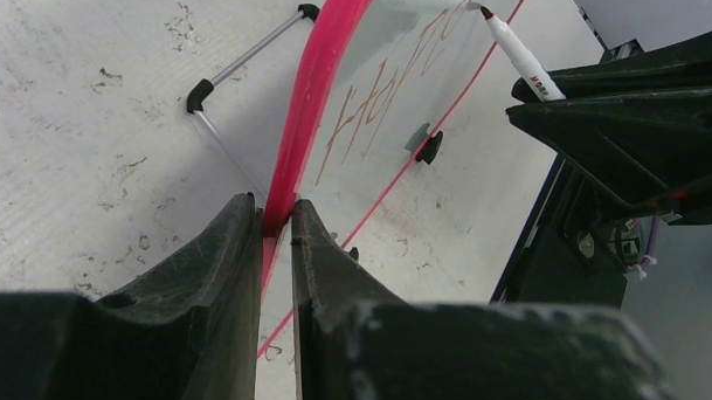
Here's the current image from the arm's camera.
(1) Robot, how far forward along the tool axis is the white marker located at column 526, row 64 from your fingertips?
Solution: The white marker located at column 526, row 64: 107 mm.
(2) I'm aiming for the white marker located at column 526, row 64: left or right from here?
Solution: Right, I think.
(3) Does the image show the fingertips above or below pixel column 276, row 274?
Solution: The fingertips appear above pixel column 276, row 274 in the image.
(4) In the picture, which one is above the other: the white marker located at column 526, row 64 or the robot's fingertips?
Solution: In the picture, the white marker located at column 526, row 64 is above the robot's fingertips.
